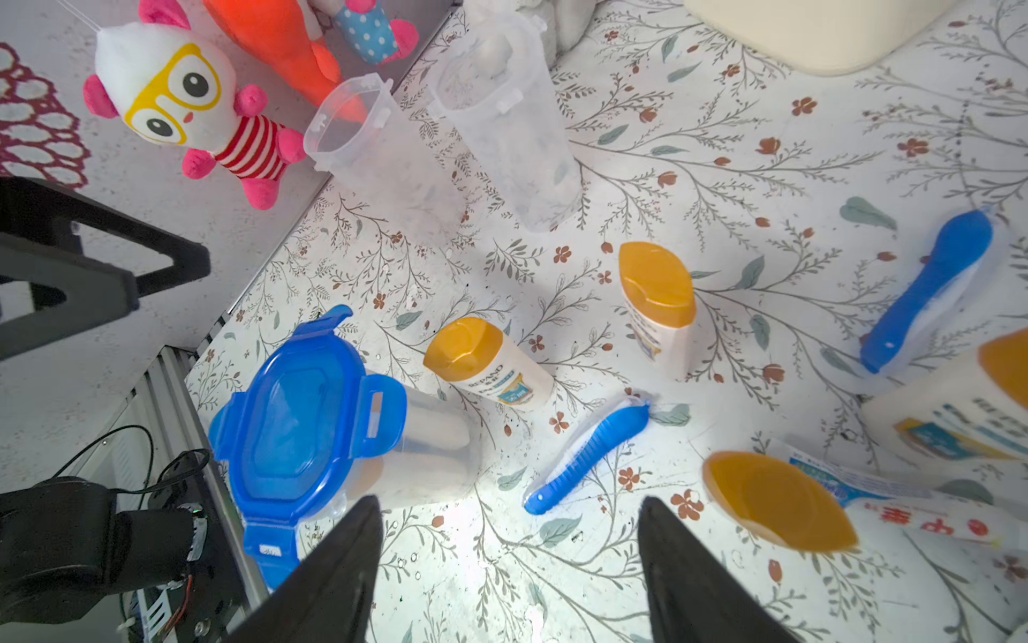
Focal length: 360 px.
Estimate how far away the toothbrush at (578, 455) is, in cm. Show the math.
Real size ≈ 10.5 cm
Opposite edges: (524, 503), (643, 399)
Size in pixels = √((643 − 524)² + (503 − 399)²) = 158 px
Distance = focal length × real size / size in pixels = 360 × 10.5 / 158 = 23.9 cm
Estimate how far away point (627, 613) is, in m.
0.214
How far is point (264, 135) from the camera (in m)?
0.453
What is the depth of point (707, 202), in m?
0.285
